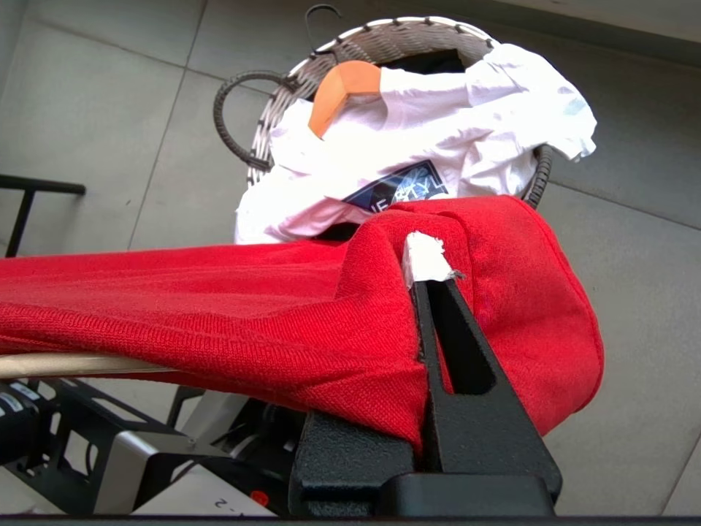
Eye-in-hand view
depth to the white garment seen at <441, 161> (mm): 562
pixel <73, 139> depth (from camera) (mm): 1266
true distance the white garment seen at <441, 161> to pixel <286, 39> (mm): 643
